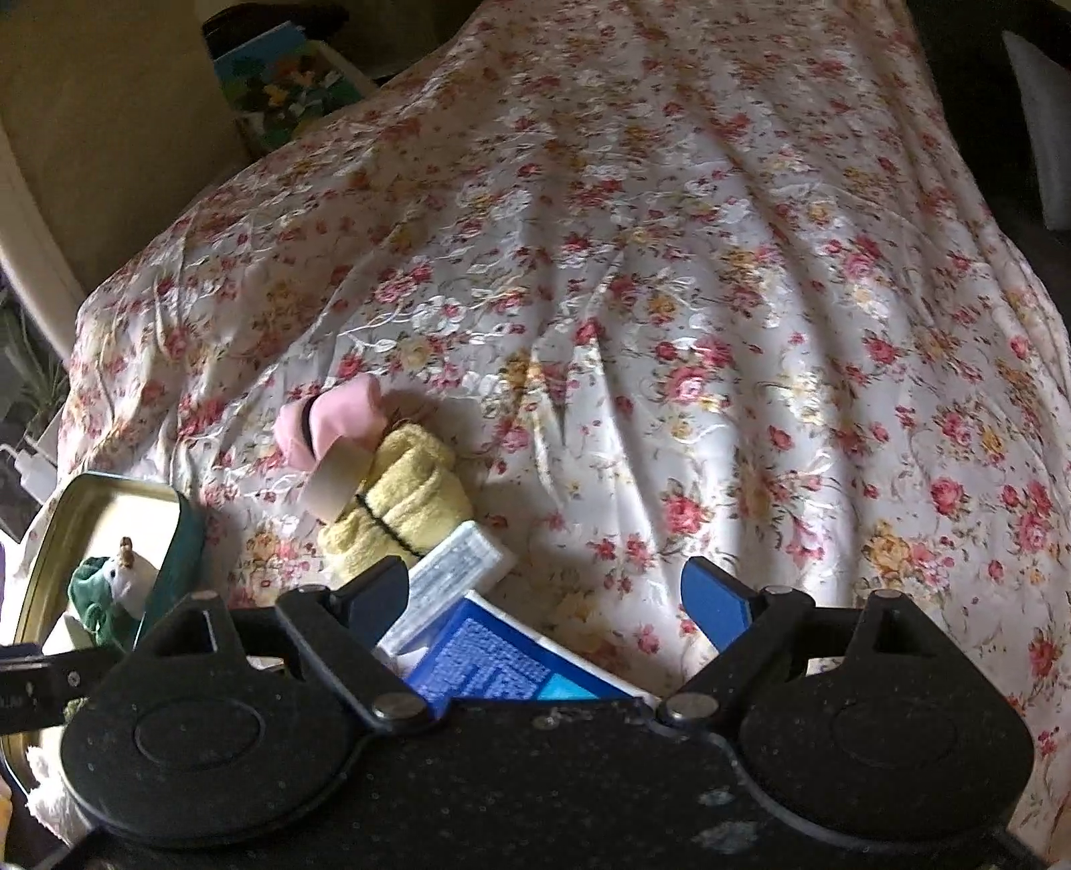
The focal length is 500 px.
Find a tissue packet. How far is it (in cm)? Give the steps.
Position in the image: (462, 569)
Opposite edges: (413, 566), (452, 608)
Size in the image = √((452 − 413)² + (608 − 566)²) = 57 px
Physical size ≈ 2.6 cm
Depth = focal length × physical size ÷ size in the image = 500 × 2.6 ÷ 57 = 22.8 cm
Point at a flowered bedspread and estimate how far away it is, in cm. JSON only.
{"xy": [670, 302], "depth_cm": 33.2}
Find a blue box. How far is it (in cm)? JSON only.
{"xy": [489, 663], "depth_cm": 18.6}
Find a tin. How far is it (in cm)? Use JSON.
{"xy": [188, 543], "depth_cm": 27.0}
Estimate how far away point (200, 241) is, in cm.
37.1
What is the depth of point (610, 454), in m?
0.275
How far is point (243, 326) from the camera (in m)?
0.351
